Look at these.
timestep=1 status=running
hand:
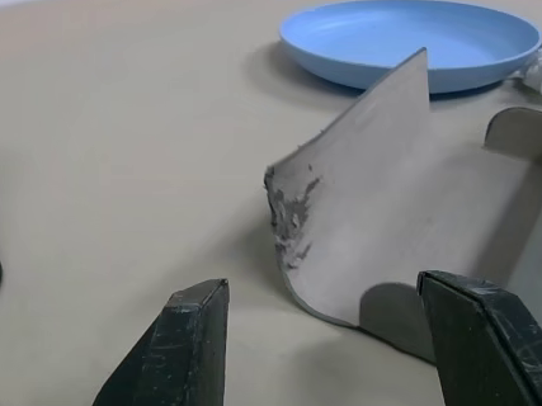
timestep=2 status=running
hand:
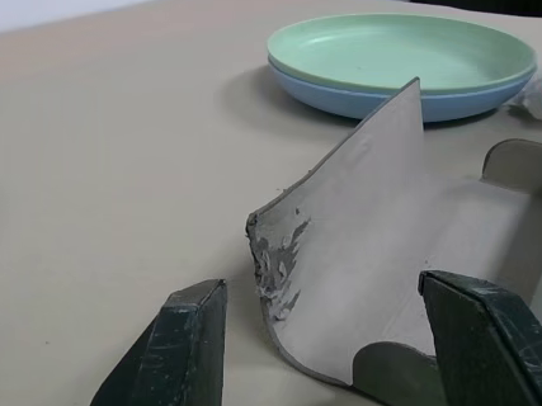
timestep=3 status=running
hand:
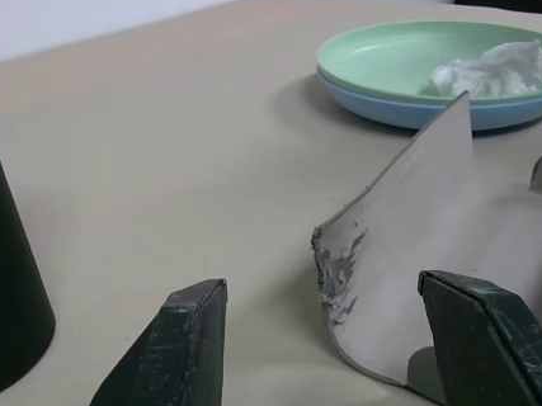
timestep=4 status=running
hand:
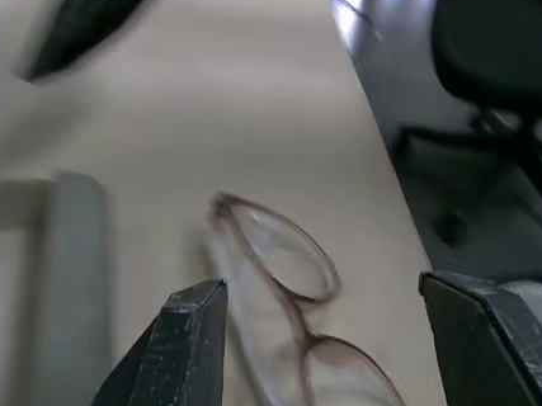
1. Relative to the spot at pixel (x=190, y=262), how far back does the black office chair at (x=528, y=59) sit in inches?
29.2
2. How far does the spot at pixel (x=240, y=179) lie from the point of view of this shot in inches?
9.2
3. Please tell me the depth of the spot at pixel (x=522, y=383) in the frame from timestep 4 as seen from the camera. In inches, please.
2.5
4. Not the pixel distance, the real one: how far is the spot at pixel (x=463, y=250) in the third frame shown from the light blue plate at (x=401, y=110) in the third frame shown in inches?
4.7
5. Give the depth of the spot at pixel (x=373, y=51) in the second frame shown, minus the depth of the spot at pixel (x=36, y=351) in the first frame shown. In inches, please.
10.6
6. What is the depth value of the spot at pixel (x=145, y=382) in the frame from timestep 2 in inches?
2.6
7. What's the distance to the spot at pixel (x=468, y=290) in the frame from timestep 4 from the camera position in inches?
3.3
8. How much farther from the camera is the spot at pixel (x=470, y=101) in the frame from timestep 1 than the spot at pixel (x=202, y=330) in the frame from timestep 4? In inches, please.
9.2
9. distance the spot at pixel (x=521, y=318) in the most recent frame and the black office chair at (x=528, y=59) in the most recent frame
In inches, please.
39.9
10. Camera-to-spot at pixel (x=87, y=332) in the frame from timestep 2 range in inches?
6.7
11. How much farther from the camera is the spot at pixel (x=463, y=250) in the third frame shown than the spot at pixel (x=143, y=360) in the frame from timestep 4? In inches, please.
5.5
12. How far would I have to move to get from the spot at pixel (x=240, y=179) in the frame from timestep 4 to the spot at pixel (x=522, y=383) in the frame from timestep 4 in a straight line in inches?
7.1
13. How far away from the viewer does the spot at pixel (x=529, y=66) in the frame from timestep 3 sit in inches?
13.8
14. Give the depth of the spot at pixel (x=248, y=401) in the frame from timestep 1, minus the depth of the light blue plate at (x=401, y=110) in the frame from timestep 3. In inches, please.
-6.5
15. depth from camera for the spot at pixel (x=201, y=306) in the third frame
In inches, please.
3.2
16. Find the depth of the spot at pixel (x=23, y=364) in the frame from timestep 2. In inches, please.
6.3
